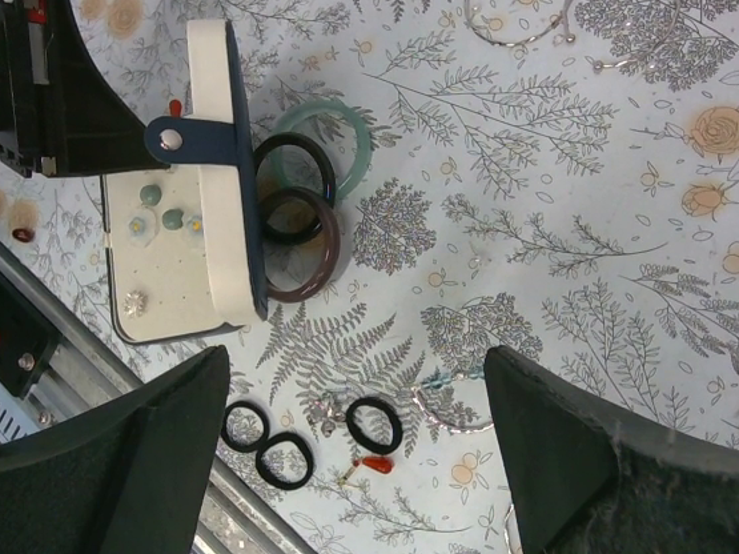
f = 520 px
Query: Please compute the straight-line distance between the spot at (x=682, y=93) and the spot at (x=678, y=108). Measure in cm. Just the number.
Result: 0.8
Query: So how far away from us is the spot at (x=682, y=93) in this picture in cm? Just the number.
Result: 29.8
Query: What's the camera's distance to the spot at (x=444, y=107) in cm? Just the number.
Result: 34.3
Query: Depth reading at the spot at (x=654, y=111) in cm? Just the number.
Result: 30.2
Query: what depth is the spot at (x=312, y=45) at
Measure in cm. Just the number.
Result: 38.0
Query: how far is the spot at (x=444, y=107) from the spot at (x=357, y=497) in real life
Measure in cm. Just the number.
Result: 26.2
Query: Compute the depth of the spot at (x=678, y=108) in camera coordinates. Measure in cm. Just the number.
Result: 29.8
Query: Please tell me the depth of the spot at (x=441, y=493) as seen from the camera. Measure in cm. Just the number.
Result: 32.2
